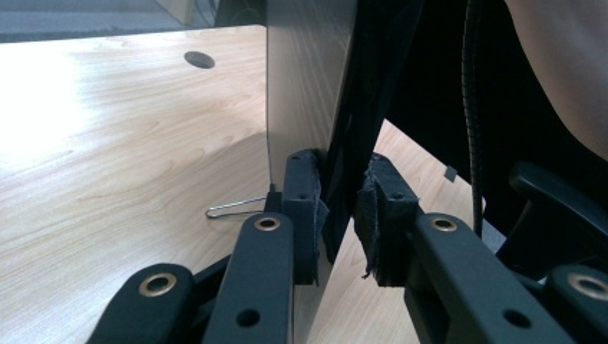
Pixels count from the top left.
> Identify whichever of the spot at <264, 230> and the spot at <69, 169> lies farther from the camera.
The spot at <69, 169>
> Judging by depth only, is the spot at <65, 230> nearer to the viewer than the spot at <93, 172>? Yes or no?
Yes
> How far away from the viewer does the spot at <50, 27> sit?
145.0cm
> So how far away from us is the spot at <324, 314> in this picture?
30.0cm
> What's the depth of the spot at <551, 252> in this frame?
41.4cm
